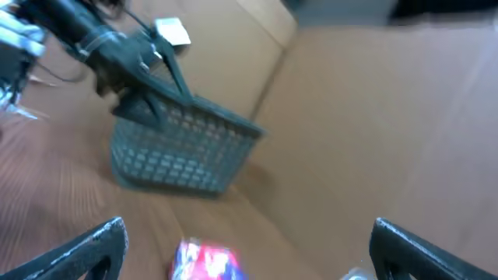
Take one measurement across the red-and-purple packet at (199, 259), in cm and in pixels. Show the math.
Actual size ≈ 11.4 cm
Opposite edges: (174, 259), (236, 259)
Size in pixels = 236 − 174 = 62 px
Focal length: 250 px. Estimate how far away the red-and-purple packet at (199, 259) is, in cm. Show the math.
Distance = focal length × actual size / size in pixels = 250 × 11.4 / 62 = 46.0 cm
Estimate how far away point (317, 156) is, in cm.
81.8
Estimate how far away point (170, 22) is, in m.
0.35
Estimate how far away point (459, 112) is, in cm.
56.8
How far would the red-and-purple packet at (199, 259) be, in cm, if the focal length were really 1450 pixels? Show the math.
Distance = focal length × actual size / size in pixels = 1450 × 11.4 / 62 = 266.6 cm
